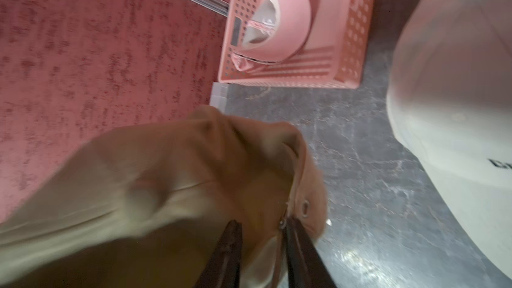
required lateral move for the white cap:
right
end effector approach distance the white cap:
59 millimetres
